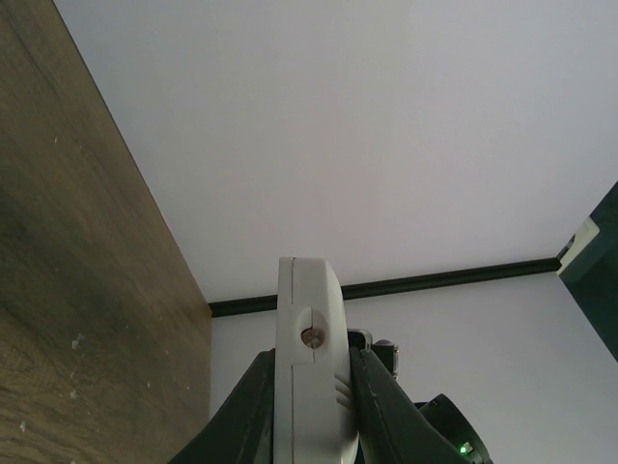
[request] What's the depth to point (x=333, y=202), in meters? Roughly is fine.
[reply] Depth: 0.74m.
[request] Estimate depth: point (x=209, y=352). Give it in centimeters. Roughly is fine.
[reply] That's 84cm.
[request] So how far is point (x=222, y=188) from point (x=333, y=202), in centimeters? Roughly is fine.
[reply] They're about 21cm apart.
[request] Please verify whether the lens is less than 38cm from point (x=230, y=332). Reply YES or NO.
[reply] NO.
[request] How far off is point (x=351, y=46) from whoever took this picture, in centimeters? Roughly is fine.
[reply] Its depth is about 51cm.
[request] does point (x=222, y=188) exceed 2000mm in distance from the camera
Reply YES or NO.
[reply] NO.
